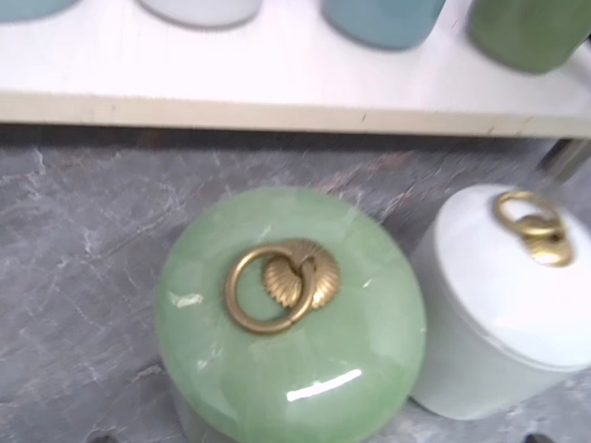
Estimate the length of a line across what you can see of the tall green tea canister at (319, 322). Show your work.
Physical size ≈ 7.5 cm
Opposite edges: (164, 366), (420, 295)
Apparent size = √((420 - 164)² + (366 - 295)²) = 266 px
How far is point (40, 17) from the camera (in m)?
0.196
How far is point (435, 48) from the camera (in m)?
0.258
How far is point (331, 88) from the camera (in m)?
0.213
